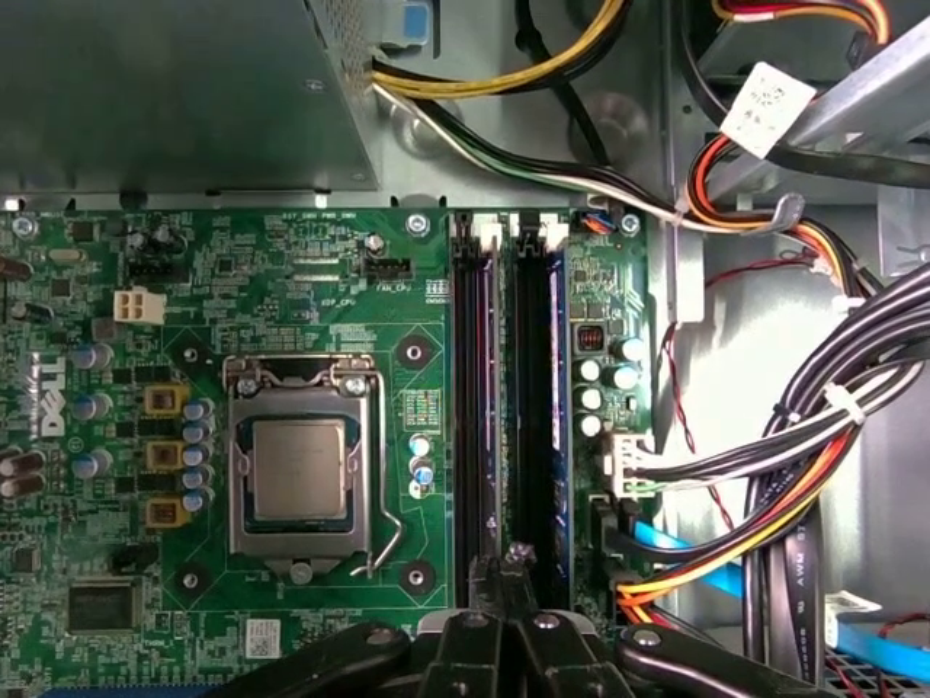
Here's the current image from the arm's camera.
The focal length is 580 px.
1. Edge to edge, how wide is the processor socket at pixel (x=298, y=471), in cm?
3.0 centimeters
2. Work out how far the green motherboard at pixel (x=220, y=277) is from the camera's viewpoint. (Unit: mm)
194 millimeters
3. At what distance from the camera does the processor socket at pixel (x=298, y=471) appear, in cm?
18.7 centimeters
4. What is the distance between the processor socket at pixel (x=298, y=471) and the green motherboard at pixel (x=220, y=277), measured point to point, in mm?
71 millimeters
